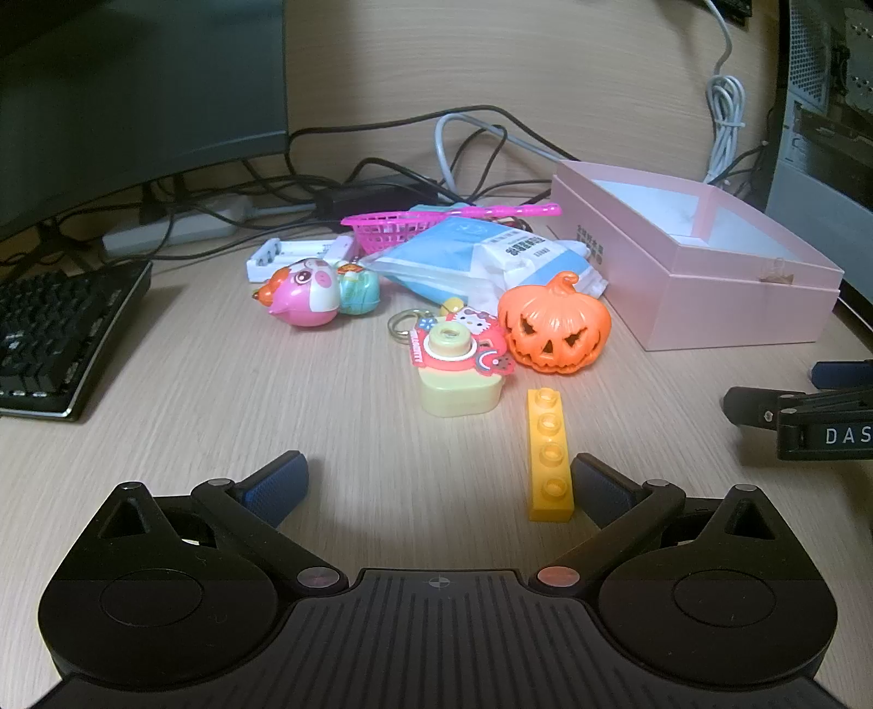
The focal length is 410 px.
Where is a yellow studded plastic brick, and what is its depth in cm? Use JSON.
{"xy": [549, 453], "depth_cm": 14.4}
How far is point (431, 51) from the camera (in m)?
0.308
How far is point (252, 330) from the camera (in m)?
0.216
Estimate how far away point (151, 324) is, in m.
0.221
